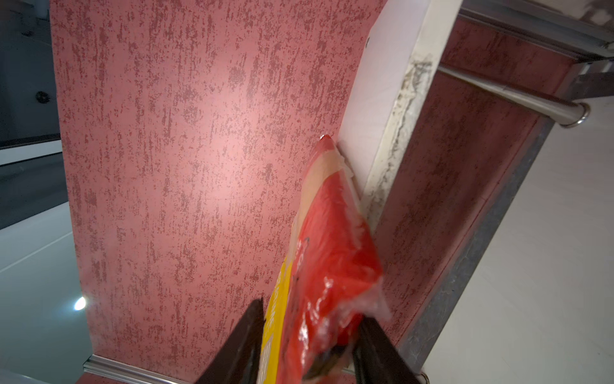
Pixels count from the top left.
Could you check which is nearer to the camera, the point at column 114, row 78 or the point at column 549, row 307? the point at column 549, row 307
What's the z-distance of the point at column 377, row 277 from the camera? approximately 7.4 cm
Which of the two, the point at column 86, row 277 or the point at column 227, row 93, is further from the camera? the point at column 86, row 277
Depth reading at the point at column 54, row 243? approximately 161.6 cm
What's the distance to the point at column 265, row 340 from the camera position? approximately 11.9 cm
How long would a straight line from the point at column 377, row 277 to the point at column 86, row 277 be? approximately 88.8 cm
